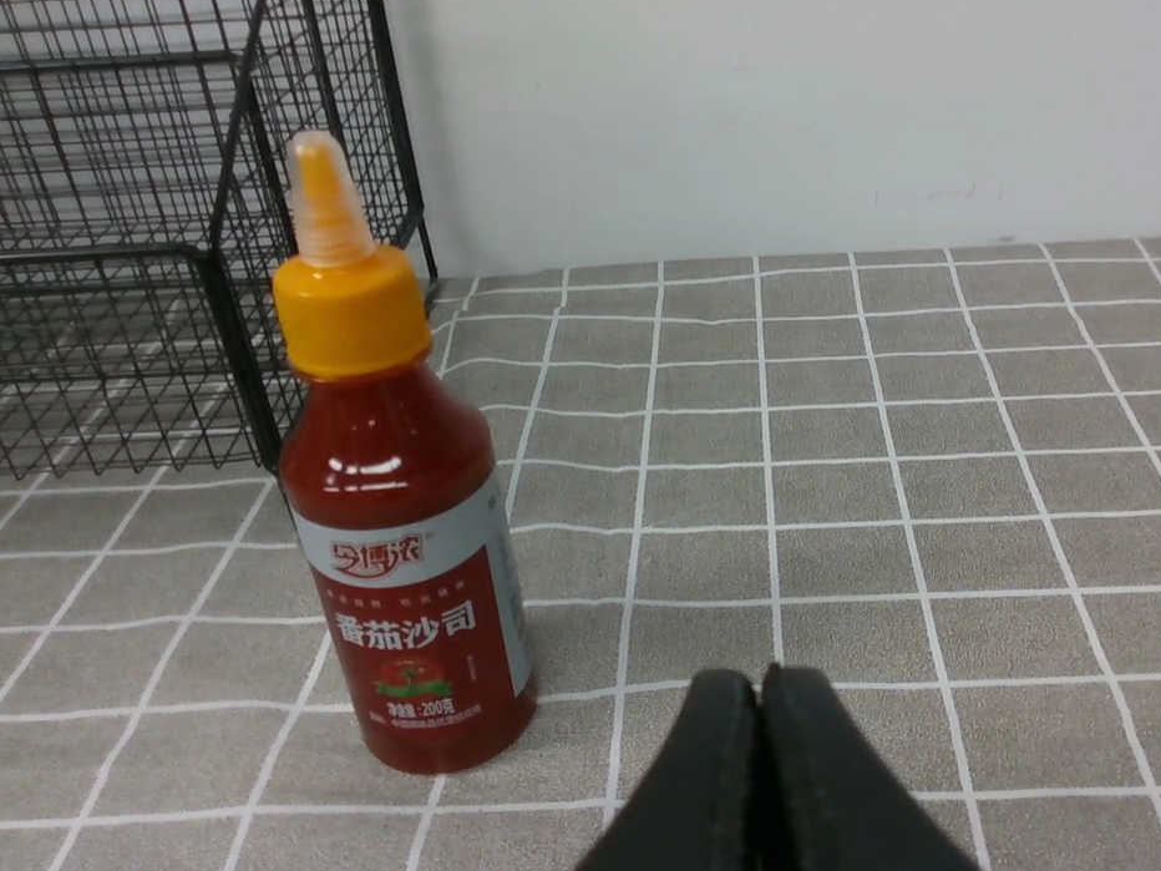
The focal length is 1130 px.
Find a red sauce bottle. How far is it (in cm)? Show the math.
Location: (390, 479)
Endpoints: (281, 483), (484, 418)
Size in pixels = √((484 − 281)² + (483 − 418)²) = 213 px
True size ≈ 5.2 cm
Depth = focal length × true size / size in pixels = 1130 × 5.2 / 213 = 27.6 cm
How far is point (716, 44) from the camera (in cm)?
53.0
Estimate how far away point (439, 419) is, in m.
0.281
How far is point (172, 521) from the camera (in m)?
0.428
